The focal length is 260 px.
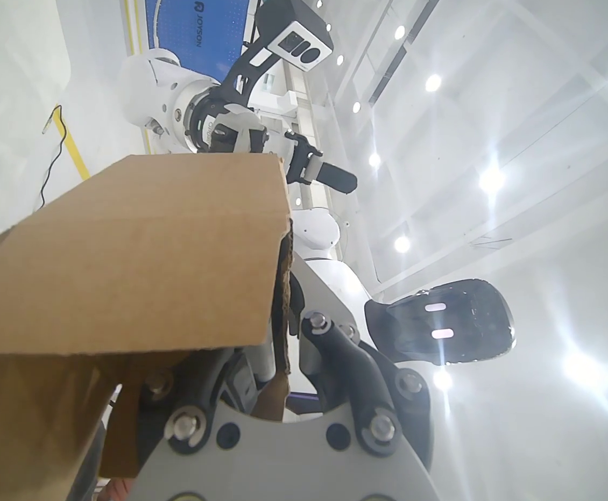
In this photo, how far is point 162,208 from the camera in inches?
2.48

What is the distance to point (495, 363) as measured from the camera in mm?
3217

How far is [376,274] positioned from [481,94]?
3.20 meters

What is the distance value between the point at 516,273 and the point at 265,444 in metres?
4.03

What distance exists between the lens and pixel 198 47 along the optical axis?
2495 millimetres

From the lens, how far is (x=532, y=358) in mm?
2887

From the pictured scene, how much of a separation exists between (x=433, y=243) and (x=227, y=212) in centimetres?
465.4

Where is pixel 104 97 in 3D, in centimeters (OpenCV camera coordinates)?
(-158.9, -123.0, 188.2)

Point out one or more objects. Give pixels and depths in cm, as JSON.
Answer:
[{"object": "carton", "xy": [135, 257], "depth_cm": 5.2}]

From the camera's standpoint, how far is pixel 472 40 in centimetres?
364.2

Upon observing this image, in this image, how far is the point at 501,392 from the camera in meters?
3.13

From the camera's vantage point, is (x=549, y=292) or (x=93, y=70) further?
(x=549, y=292)

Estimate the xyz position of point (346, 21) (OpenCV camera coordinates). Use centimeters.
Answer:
(93.4, -499.4, 550.1)

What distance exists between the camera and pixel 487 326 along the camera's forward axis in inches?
18.55

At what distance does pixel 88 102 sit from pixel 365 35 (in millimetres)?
5443

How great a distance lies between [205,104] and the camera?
0.764 ft

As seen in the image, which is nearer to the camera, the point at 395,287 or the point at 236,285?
the point at 236,285

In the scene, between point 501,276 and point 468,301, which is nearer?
point 468,301
